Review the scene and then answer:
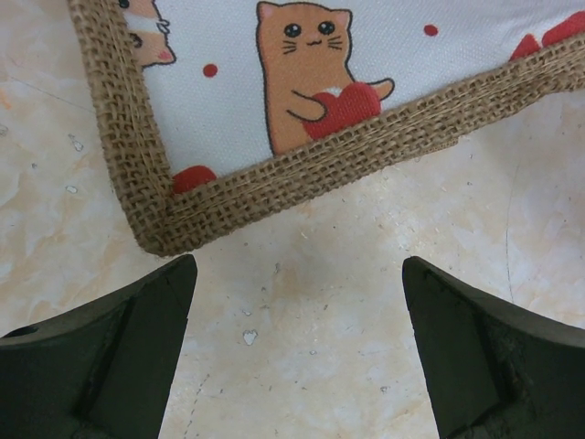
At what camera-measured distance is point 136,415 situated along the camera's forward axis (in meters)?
0.10

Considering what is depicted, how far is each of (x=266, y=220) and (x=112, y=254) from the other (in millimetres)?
88

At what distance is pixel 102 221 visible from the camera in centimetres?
19.7

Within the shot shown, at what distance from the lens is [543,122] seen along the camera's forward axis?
0.746 feet

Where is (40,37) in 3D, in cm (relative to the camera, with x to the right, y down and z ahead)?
(-13.8, -9.8, 19.0)

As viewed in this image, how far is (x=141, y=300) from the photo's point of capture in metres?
0.10

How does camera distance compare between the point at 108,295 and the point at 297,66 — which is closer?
the point at 108,295

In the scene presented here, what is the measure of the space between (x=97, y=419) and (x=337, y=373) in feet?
0.53

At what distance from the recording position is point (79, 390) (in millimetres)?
73

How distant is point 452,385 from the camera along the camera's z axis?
0.334 feet

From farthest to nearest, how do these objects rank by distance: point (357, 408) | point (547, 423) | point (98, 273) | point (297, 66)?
1. point (357, 408)
2. point (98, 273)
3. point (297, 66)
4. point (547, 423)

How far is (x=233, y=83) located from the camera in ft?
0.56

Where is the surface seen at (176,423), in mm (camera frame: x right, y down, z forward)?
(-70, 119, 206)

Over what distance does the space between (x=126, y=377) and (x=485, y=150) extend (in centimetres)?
22.6

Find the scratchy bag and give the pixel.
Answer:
[303, 175]

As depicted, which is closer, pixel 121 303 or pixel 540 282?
pixel 121 303

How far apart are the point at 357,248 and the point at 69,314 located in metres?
0.16

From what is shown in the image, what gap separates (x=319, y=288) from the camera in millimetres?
214
